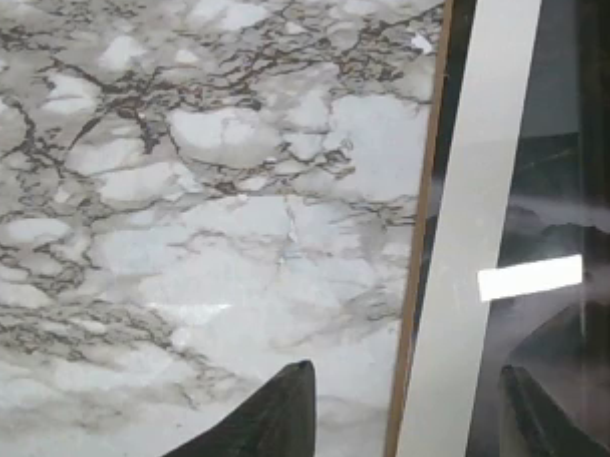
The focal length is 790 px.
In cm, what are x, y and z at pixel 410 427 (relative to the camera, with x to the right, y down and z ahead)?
(3.8, 7.3, 28.2)

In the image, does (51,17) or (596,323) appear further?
(51,17)

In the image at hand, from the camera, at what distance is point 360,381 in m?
0.29

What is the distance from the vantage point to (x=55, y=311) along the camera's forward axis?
0.29 m

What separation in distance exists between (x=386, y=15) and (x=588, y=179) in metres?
0.10

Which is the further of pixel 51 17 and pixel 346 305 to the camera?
pixel 51 17

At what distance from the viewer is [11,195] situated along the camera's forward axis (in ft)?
0.99

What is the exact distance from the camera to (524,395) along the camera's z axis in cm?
12.0

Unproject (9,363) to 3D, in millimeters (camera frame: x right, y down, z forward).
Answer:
(-102, 48, 292)

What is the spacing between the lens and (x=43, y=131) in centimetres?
30.5

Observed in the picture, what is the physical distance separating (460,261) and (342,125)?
68mm

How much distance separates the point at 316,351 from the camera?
290 mm

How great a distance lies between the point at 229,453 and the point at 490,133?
0.735 feet

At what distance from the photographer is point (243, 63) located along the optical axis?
1.011ft

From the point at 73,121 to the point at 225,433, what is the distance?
220 millimetres

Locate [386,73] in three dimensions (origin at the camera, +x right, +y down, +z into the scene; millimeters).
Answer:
(32, -60, 306)

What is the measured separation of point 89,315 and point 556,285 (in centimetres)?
17.1

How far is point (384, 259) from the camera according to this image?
295 millimetres

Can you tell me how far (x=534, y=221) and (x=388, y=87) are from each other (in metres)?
0.08

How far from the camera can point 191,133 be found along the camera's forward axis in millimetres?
304

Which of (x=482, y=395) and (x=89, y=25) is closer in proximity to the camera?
(x=482, y=395)
